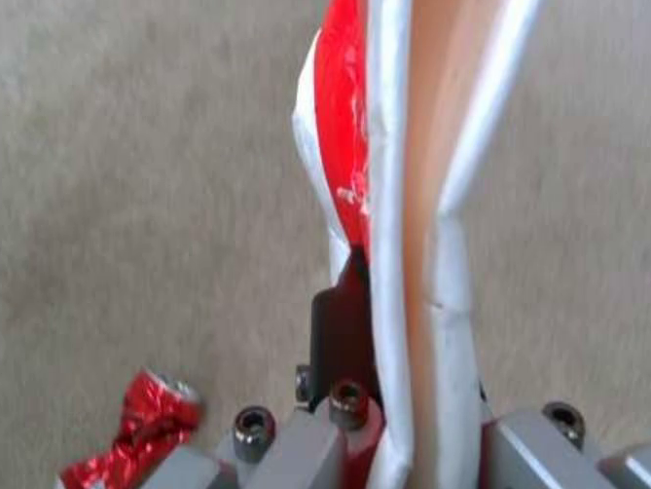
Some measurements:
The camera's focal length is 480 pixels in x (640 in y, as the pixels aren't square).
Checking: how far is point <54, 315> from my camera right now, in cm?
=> 48.8 cm
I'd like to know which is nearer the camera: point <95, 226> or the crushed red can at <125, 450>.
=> The crushed red can at <125, 450>
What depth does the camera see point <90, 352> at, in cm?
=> 46.6 cm
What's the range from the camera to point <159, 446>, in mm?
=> 390 mm
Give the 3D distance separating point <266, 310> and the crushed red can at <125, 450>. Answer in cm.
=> 15.3 cm
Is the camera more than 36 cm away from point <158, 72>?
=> Yep
